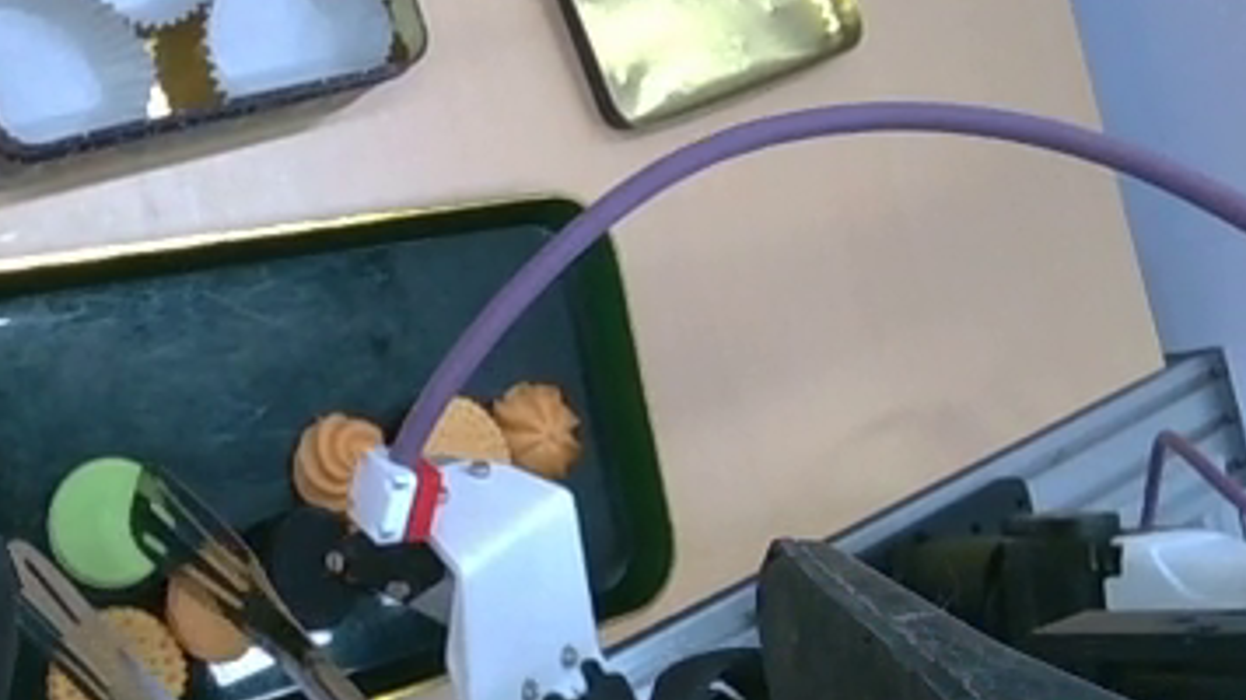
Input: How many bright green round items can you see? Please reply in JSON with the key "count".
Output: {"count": 1}
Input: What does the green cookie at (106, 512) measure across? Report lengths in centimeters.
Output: 3.0 cm
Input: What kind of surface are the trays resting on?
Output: They are resting on a plain, light tan tabletop.
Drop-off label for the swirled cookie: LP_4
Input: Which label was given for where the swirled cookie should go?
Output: The swirled cookie should go to LP_4.
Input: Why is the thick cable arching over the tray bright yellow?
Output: The thick cable arching over the tray is actually purple, not yellow.
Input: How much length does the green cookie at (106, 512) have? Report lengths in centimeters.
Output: 4.4 cm
